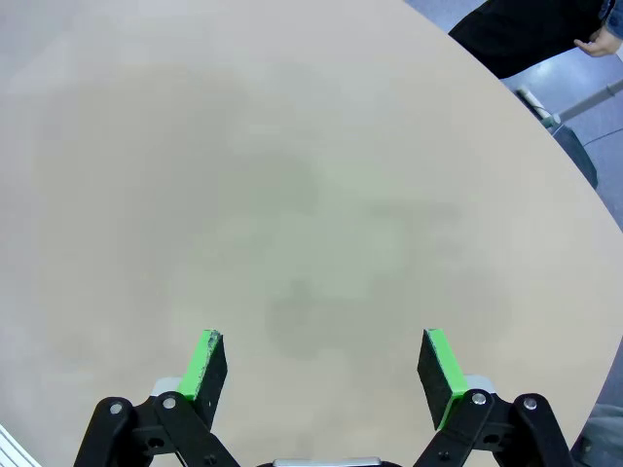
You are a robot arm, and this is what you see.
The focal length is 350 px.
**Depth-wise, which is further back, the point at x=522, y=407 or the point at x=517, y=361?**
point at x=517, y=361

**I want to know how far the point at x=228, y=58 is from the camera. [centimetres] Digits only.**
26.7

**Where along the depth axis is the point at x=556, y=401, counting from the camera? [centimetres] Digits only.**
28.6

